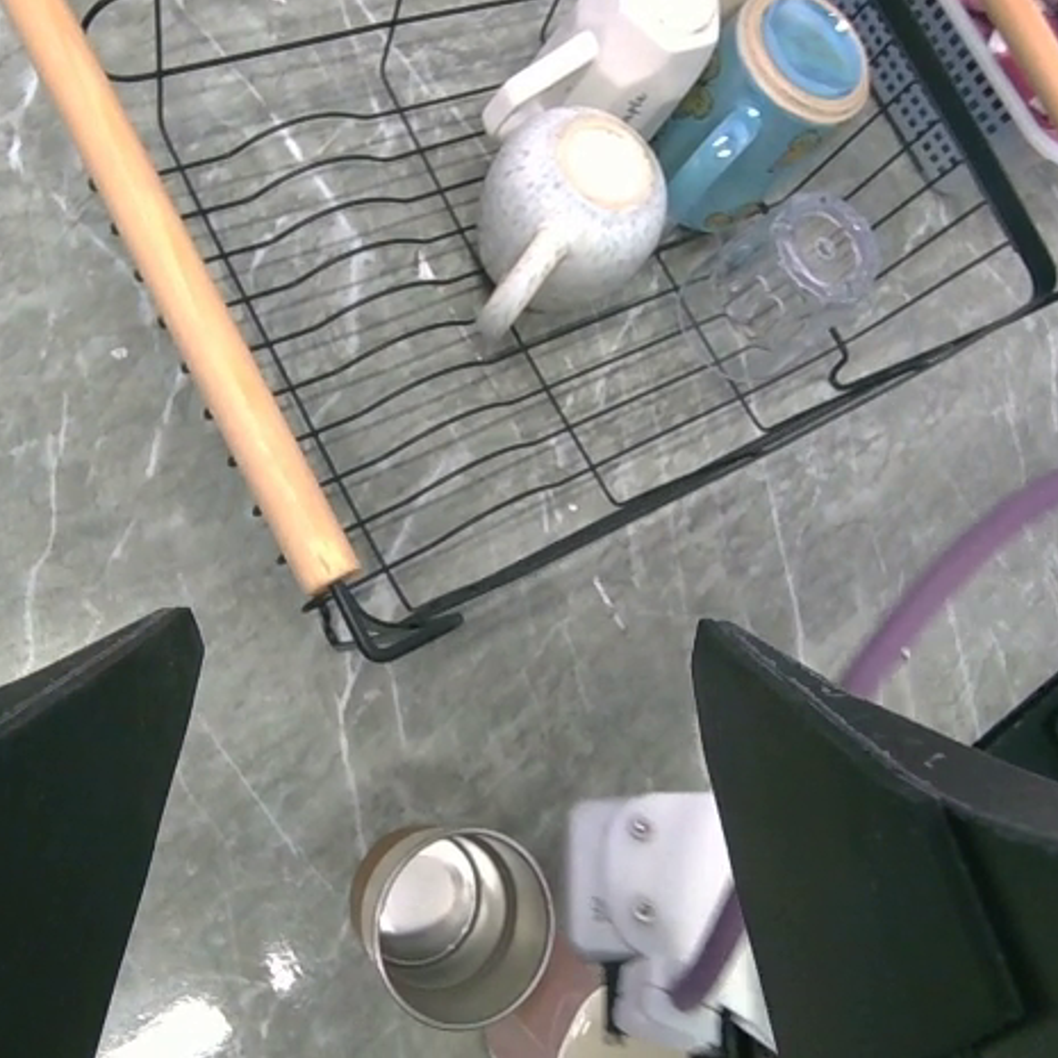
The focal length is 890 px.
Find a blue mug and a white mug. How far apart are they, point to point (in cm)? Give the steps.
Blue mug: at (788, 73), depth ~ 45.7 cm
White mug: at (569, 221), depth ~ 43.6 cm
Gap across the image ~ 14.4 cm
Depth gap = 45.7 - 43.6 = 2.1 cm
Straight-line distance = sqrt(gap across the image**2 + depth gap**2) = sqrt(14.4**2 + 2.1**2) = 14.6 cm
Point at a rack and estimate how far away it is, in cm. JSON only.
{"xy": [308, 126], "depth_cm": 51.7}
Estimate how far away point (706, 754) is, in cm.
14.3
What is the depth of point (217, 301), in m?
0.27
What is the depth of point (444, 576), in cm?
48.1
